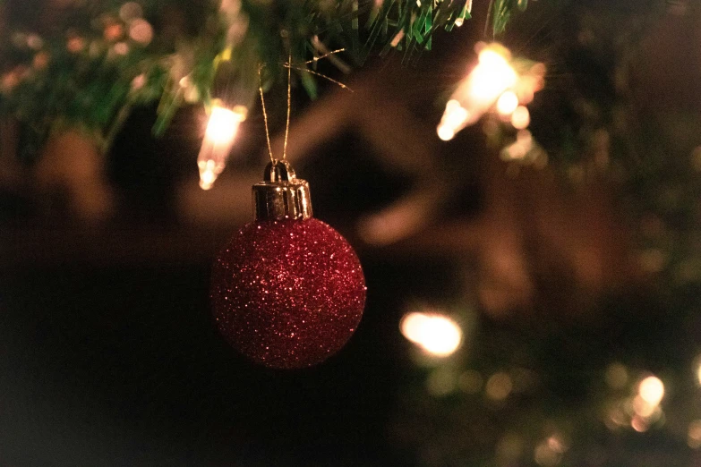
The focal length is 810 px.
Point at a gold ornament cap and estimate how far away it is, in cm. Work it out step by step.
Position in the image: (281, 194)
Edge pixels: (265, 167), (296, 219)
Apparent size = sqrt((296 - 265)^2 + (219 - 167)^2) = 61 px
Real size ≈ 1.1 cm
Depth = focal length * real size / apparent size = 810 * 1.1 / 61 = 14.6 cm
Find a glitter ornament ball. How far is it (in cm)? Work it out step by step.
Position in the image: (286, 281)
Edge pixels: (279, 161), (294, 367)
Apparent size = sqrt((294 - 279)^2 + (367 - 161)^2) = 207 px
Real size ≈ 3.7 cm
Depth = focal length * real size / apparent size = 810 * 3.7 / 207 = 14.5 cm
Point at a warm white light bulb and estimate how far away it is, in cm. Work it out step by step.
Position in the image: (217, 142)
Edge pixels: (201, 188), (237, 106)
Apparent size = sqrt((237 - 201)^2 + (188 - 106)^2) = 90 px
Real size ≈ 1.9 cm
Depth = focal length * real size / apparent size = 810 * 1.9 / 90 = 17.1 cm
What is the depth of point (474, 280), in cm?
24.2
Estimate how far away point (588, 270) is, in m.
0.231
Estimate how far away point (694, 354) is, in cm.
19.1
